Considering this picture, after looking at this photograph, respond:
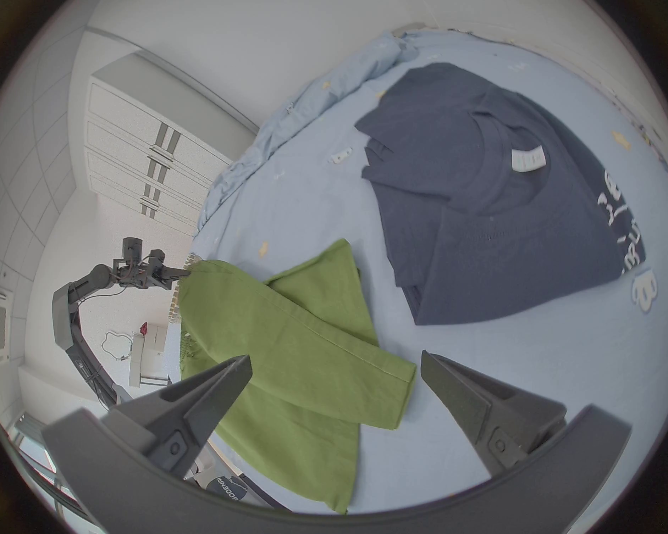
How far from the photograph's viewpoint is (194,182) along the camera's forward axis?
4.296ft

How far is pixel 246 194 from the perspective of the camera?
61.2cm

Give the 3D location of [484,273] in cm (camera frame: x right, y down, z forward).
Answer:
(11.0, 0.5, 11.2)

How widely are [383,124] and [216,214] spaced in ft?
3.138

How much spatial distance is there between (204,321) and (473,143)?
47.5cm

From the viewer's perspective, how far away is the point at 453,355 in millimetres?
118

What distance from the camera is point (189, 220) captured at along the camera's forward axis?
176.7 cm

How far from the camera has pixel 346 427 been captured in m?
0.138

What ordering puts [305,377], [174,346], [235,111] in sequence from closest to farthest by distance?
1. [305,377]
2. [174,346]
3. [235,111]

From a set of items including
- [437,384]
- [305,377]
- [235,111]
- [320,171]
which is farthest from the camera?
[235,111]

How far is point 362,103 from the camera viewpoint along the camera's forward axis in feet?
1.171

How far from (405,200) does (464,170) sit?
0.230 feet

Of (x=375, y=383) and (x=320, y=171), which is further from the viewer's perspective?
(x=320, y=171)

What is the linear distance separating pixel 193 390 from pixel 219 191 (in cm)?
108.5

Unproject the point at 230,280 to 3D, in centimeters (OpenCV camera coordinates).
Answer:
(-19.1, 2.4, 30.9)

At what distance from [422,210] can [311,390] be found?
0.206 metres

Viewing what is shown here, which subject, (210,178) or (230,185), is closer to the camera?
(230,185)

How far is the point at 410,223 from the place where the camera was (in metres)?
0.175

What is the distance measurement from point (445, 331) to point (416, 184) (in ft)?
0.502

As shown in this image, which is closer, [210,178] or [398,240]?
[398,240]

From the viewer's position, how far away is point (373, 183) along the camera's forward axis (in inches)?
9.23

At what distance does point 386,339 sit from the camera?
155 mm

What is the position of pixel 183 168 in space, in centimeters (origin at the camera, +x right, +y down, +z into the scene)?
(-127.0, -82.9, 115.7)
